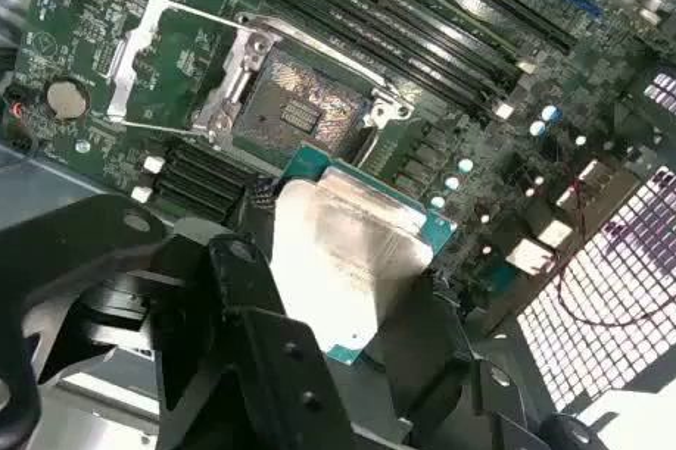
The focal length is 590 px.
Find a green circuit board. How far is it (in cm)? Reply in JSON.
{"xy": [550, 34], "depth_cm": 28.0}
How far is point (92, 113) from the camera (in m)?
0.32
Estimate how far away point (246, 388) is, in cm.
8.1
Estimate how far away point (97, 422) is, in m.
0.41
